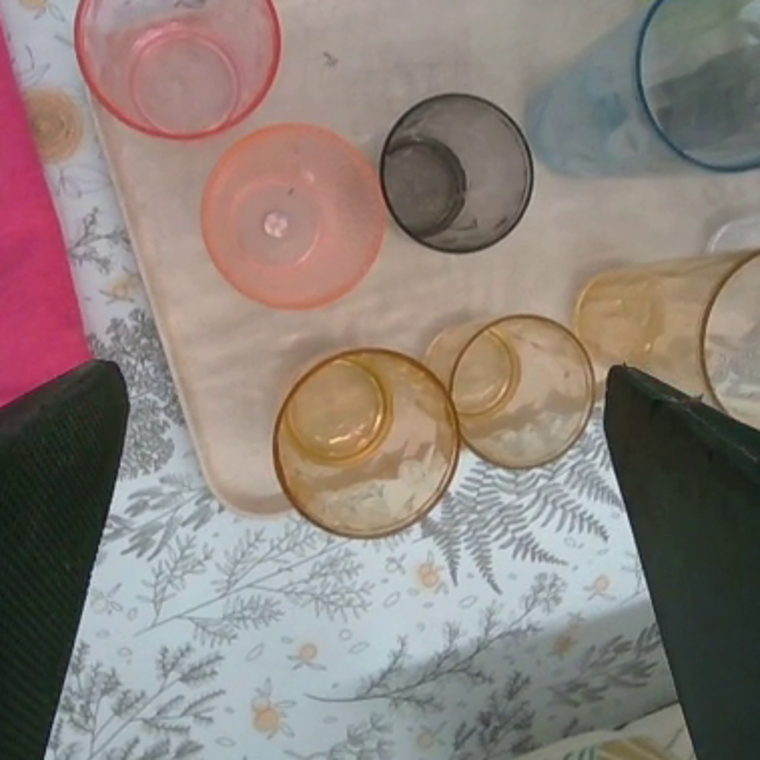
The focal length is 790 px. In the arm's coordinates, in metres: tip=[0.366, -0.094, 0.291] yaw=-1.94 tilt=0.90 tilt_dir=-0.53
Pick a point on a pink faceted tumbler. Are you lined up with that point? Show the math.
Pink faceted tumbler: pixel (177, 39)
Where the gripper would land if it went straight down: (267, 324)
Gap right in the picture ≈ -0.048 m
Gap up in the picture ≈ 0.147 m
Picture right, in the arm's axes = (cos(yaw), sin(yaw)) = (cos(-1.94), sin(-1.94)) = (-0.361, -0.933)
Picture up, in the arm's axes = (-sin(yaw), cos(yaw)) = (0.933, -0.361)
Move = gap right × picture right + gap up × picture up = -0.048 × (-0.361, -0.933) + 0.147 × (0.933, -0.361) = (0.154, -0.008) m
Target = tip + move = (0.366, -0.094) + (0.154, -0.008) = (0.520, -0.102) m
Distance to move = √(0.154² + (-0.008)²) = 0.154 m
Lined up (within 0.02 m)? 0.154 ≥ 0.02, so no
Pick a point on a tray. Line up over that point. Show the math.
Tray: pixel (480, 17)
Where the gripper would land if it went straight down: (267, 324)
Gap right in the picture ≈ 0.118 m
Gap up in the picture ≈ 0.172 m
Picture right, in the arm's axes = (cos(yaw), sin(yaw)) = (cos(-1.94), sin(-1.94)) = (-0.361, -0.933)
Picture up, in the arm's axes = (-sin(yaw), cos(yaw)) = (0.933, -0.361)
Move = gap right × picture right + gap up × picture up = 0.118 × (-0.361, -0.933) + 0.172 × (0.933, -0.361) = (0.118, -0.172) m
Target = tip + move = (0.366, -0.094) + (0.118, -0.172) = (0.484, -0.266) m
Distance to move = √(0.118² + (-0.172)²) = 0.209 m
Lined up before the move (within 0.02 m)? 0.209 ≥ 0.02, so no
